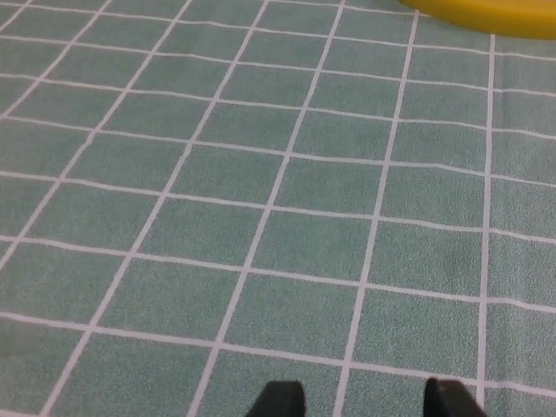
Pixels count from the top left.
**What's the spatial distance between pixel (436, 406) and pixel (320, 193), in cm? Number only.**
22.1

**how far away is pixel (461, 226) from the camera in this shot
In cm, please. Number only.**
30.3

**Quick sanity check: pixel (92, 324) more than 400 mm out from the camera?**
nope

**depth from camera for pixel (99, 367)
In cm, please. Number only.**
25.2

